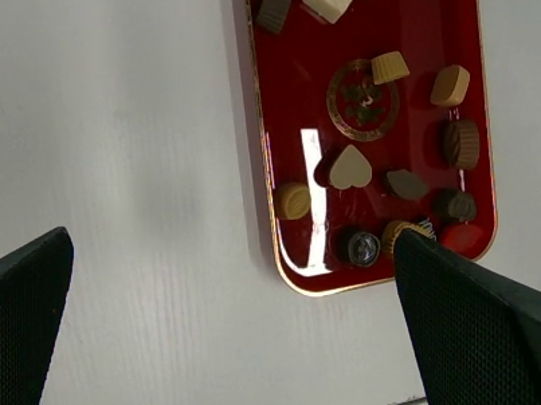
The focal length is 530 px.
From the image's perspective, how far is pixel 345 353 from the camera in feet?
1.193

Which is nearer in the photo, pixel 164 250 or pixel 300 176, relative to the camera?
pixel 164 250

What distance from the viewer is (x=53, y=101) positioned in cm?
29.0

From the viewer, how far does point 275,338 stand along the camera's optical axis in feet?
1.135

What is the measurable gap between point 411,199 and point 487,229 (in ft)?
0.212

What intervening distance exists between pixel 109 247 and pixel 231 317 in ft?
0.289

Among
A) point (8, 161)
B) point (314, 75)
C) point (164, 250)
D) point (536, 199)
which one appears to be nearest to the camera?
point (8, 161)

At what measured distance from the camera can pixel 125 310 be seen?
0.312 m

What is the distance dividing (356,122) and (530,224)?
0.167 m

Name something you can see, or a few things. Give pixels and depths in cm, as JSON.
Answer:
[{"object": "red tray", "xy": [262, 83], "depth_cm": 32.9}]

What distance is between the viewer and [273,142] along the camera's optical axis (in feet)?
1.095

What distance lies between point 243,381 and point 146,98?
0.615 ft

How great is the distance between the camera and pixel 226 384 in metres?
0.336

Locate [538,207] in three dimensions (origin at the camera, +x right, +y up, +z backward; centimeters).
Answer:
(20.5, -0.3, -41.1)

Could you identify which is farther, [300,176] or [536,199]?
[536,199]

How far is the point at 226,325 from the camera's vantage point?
1.095 feet

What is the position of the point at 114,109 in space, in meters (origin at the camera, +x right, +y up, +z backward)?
(-0.091, 0.055, -0.302)

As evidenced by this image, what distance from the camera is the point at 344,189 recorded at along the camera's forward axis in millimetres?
352
